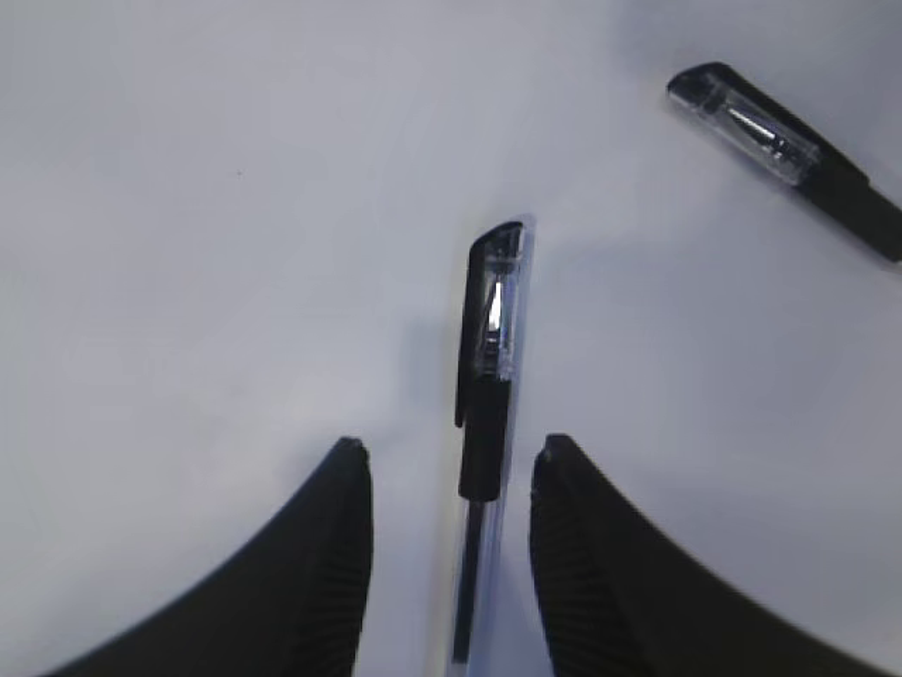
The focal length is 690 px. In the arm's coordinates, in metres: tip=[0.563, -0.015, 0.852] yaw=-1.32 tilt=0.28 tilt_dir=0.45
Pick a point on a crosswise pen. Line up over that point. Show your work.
Crosswise pen: at (488, 381)
Spot straight below the gripper: (455, 384)
Gap right in the picture ≈ 0.008 m
Gap up in the picture ≈ 0.001 m
Picture right, in the arm's axes = (cos(yaw), sin(yaw)) = (cos(-1.32), sin(-1.32)) = (0.248, -0.969)
Picture up, in the arm's axes = (-sin(yaw), cos(yaw)) = (0.969, 0.248)
Move = gap right × picture right + gap up × picture up = 0.008 × (0.248, -0.969) + 0.001 × (0.969, 0.248) = (0.003, -0.008) m
Goal = tip + move = (0.563, -0.015) + (0.003, -0.008) = (0.566, -0.023) m
Distance to move = √(0.003² + (-0.008)²) = 0.009 m
Lined up already (within 0.02 m)? 0.009 < 0.02, so yes
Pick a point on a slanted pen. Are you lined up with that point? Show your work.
Slanted pen: at (789, 143)
Spot straight below the gripper: (455, 384)
Gap right in the picture ≈ 0.079 m
Gap up in the picture ≈ 0.057 m
Picture right, in the arm's axes = (cos(yaw), sin(yaw)) = (cos(-1.32), sin(-1.32)) = (0.248, -0.969)
Picture up, in the arm's axes = (-sin(yaw), cos(yaw)) = (0.969, 0.248)
Move = gap right × picture right + gap up × picture up = 0.079 × (0.248, -0.969) + 0.057 × (0.969, 0.248) = (0.075, -0.062) m
Goal = tip + move = (0.563, -0.015) + (0.075, -0.062) = (0.638, -0.077) m
Distance to move = √(0.075² + (-0.062)²) = 0.097 m
Lined up (within 0.02 m)? 0.097 ≥ 0.02, so no
